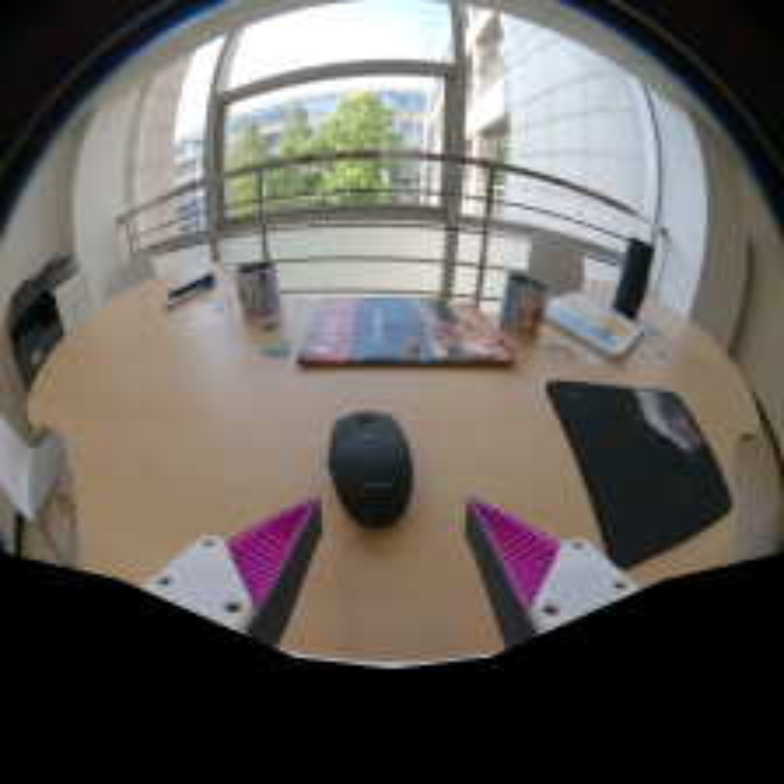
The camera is 21 cm above the work surface.
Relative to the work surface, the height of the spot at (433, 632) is 0 cm.
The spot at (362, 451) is 4 cm above the work surface.
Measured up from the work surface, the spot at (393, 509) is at 2 cm.
